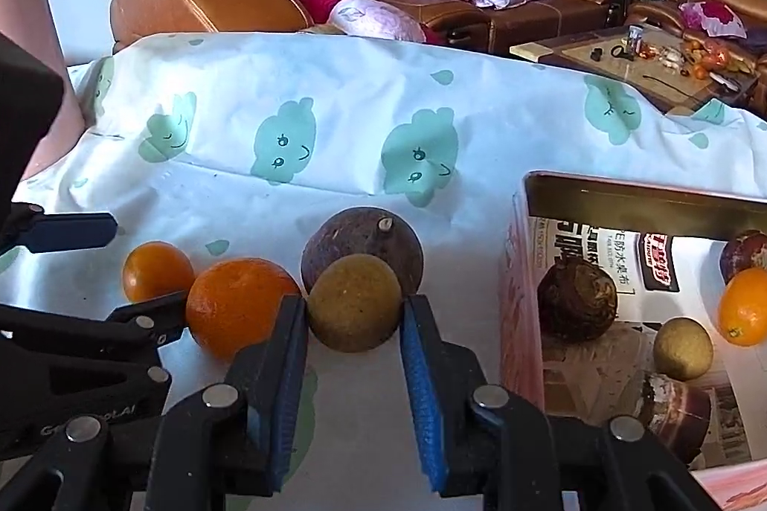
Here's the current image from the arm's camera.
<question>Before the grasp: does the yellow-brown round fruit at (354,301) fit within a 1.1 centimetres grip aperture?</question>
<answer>no</answer>
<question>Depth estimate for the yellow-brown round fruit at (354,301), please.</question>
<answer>11.2 centimetres</answer>
